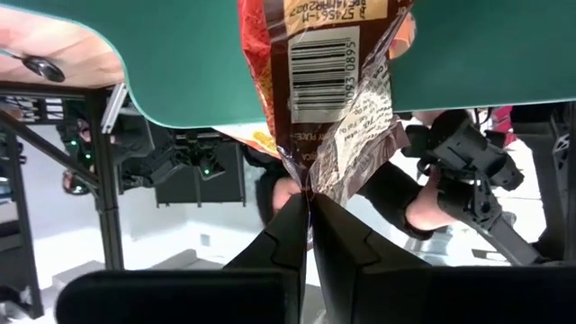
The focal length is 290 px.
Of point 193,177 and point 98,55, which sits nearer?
point 98,55

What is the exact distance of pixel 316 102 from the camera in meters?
0.101

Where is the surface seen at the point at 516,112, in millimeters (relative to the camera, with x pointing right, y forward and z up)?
(382, 482, 78)

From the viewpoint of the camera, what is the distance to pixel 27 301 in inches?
108.77

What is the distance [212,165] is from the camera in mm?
876

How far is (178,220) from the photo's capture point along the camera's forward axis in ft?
12.948

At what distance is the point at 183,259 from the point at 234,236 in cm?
78.5

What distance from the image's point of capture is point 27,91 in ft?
1.933

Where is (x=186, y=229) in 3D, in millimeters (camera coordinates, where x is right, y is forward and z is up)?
(-1379, 4020, -973)

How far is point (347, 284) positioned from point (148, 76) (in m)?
0.126

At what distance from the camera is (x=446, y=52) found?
0.102 metres

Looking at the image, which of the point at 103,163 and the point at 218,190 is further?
the point at 218,190

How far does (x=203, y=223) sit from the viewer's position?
4.148 m

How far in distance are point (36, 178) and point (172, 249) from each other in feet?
6.220

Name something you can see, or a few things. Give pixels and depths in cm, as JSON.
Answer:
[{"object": "barcode", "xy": [335, 81], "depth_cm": 9.7}]

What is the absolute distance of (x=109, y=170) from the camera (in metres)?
0.720

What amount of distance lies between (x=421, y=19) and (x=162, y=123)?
0.125m

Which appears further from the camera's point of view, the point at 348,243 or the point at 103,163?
the point at 103,163
